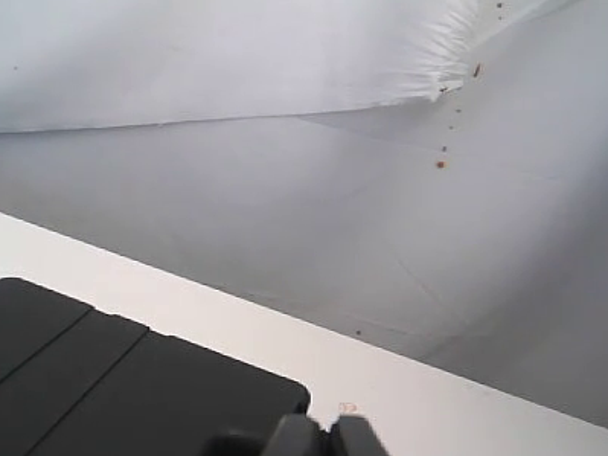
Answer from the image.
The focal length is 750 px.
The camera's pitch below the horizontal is 17°.
